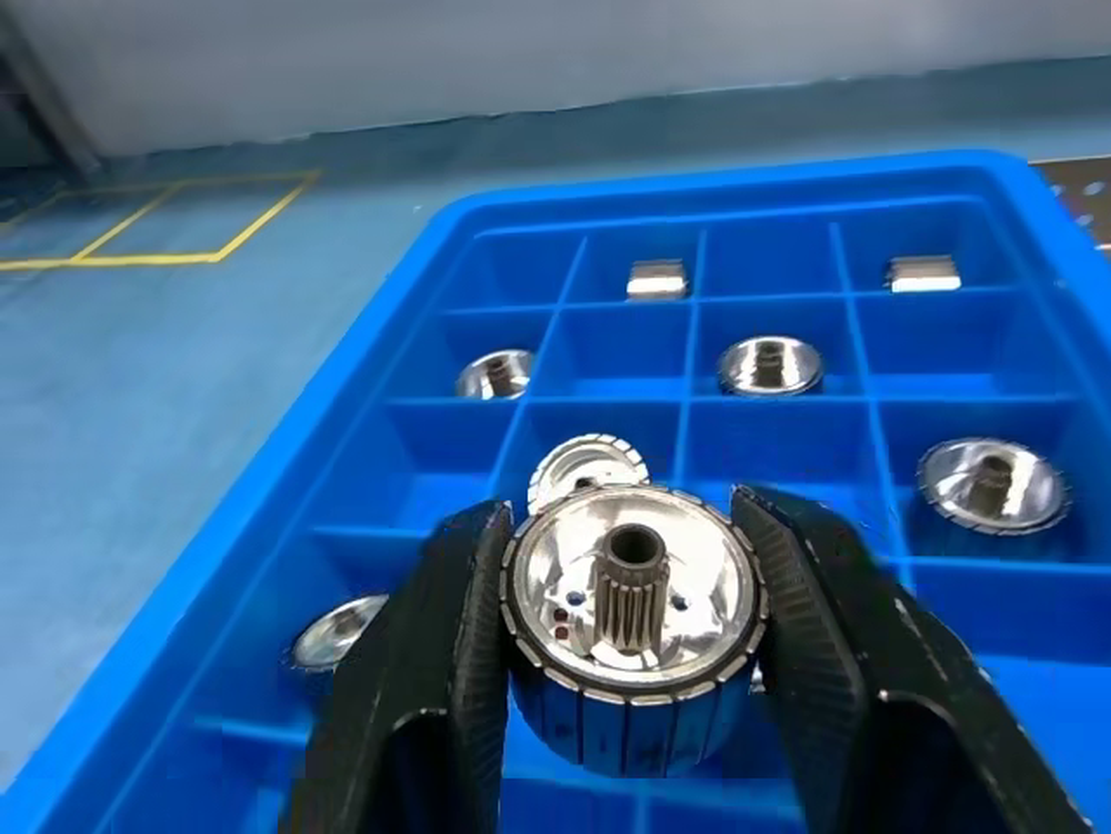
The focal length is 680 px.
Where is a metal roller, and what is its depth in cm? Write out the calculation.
Pixel: (627, 635)
Edges: (633, 485), (633, 775)
Size in pixels = 775 - 485 = 290 px
Physical size ≈ 3.7 cm
Distance from the camera = focal length * physical size / size in pixels = 680 * 3.7 / 290 = 8.7 cm
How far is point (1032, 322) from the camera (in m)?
0.202
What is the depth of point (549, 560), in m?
0.089
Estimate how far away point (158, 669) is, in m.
0.142
